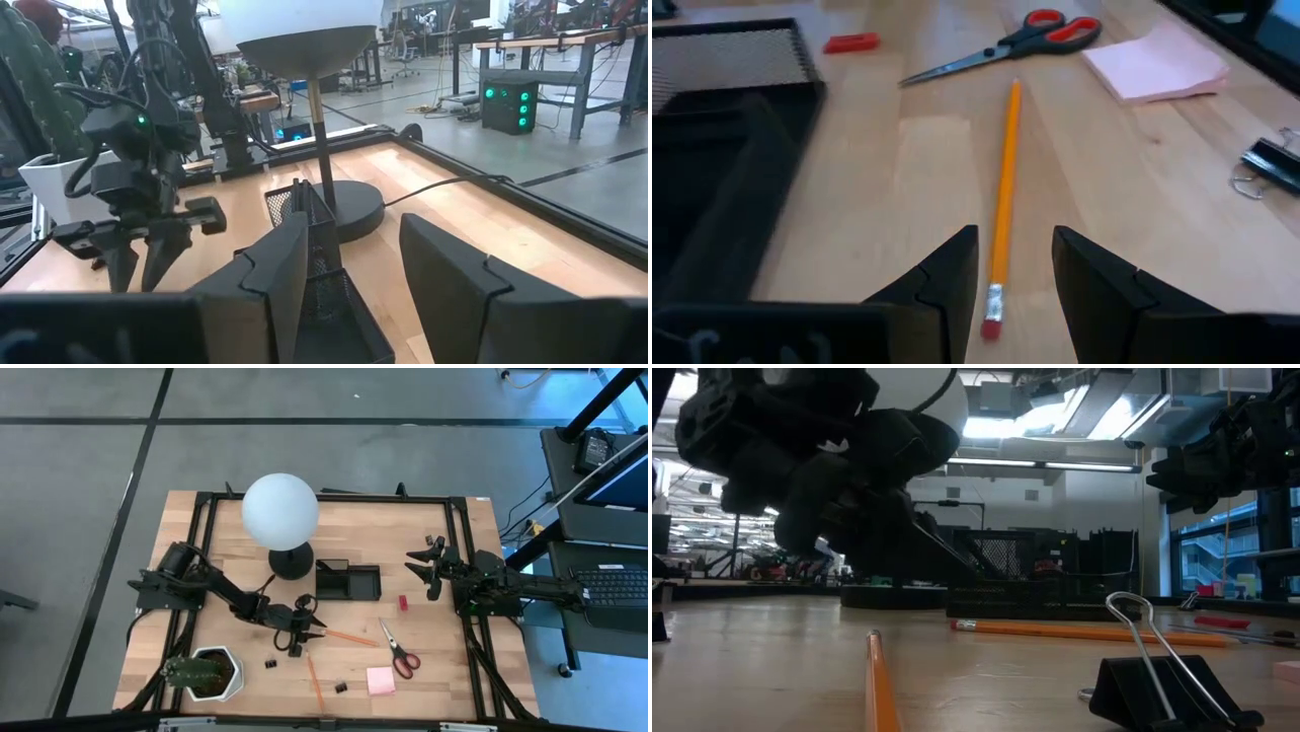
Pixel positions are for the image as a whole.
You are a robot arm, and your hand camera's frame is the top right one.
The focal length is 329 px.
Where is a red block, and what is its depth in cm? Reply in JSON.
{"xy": [851, 43], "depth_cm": 29.1}
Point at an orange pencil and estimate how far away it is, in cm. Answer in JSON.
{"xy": [1004, 202], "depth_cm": 16.5}
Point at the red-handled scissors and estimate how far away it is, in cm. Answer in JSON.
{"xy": [1005, 40], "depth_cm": 28.1}
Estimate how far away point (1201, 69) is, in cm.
23.2
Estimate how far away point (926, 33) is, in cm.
31.6
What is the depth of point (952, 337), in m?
0.075
